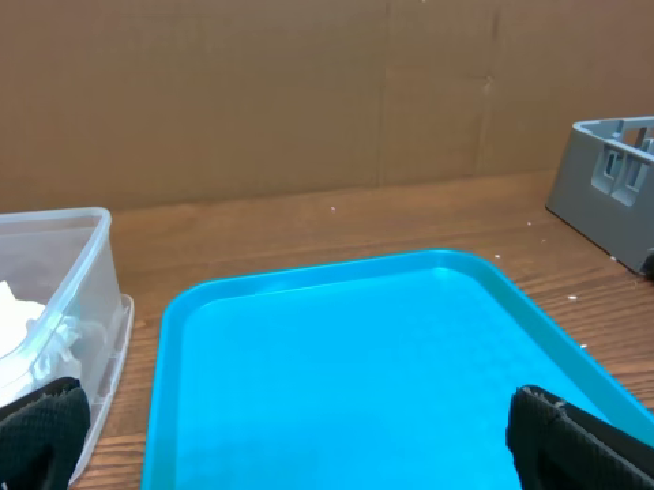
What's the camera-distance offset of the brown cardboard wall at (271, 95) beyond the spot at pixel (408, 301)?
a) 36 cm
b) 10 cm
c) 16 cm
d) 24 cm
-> c
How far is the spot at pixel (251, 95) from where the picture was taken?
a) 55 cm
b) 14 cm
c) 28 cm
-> a
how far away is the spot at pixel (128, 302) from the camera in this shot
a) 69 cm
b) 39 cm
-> b
